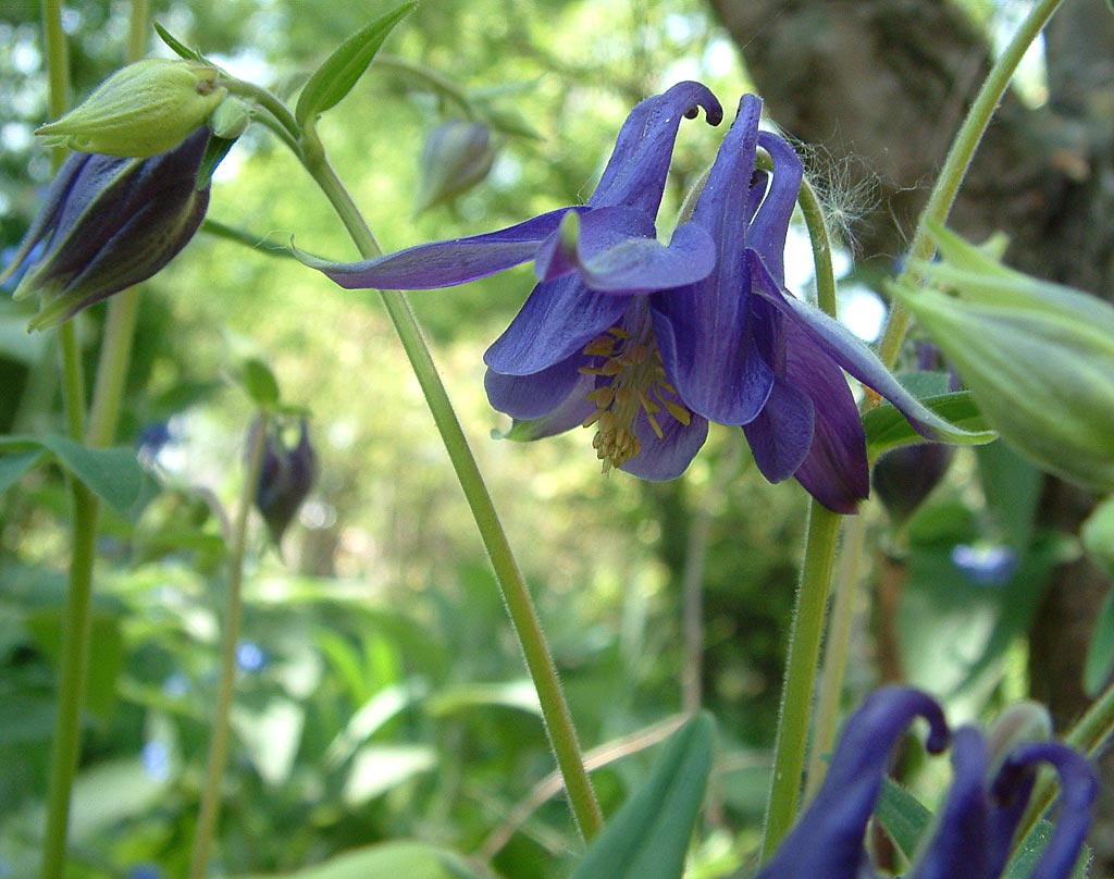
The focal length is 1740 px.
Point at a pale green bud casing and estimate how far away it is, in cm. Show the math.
Pixel: (139, 109)
Opposite edges: (48, 140), (218, 85)
Size in pixels = √((218 − 48)² + (140 − 85)²) = 179 px
Real size ≈ 1.6 cm
Depth = focal length × real size ÷ size in pixels = 1740 × 1.6 ÷ 179 = 15.6 cm
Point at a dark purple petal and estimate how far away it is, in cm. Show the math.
Pixel: (720, 297)
Opposite edges: (708, 418), (744, 97)
Size in pixels = √((744 − 708)² + (418 − 97)²) = 323 px
Real size ≈ 2.6 cm
Depth = focal length × real size ÷ size in pixels = 1740 × 2.6 ÷ 323 = 14.0 cm
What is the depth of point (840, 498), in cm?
14.4
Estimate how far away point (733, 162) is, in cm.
14.7
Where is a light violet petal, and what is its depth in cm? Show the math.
Pixel: (445, 259)
Opposite edges: (311, 268), (583, 210)
Size in pixels = √((583 − 311)² + (268 − 210)²) = 278 px
Real size ≈ 2.3 cm
Depth = focal length × real size ÷ size in pixels = 1740 × 2.3 ÷ 278 = 14.4 cm
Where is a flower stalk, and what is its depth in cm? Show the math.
Pixel: (473, 498)
Opposite edges: (307, 125), (602, 821)
Size in pixels = √((602 − 307)² + (821 − 125)²) = 756 px
Real size ≈ 6.5 cm
Depth = focal length × real size ÷ size in pixels = 1740 × 6.5 ÷ 756 = 15.0 cm
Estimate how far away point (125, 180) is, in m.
0.164
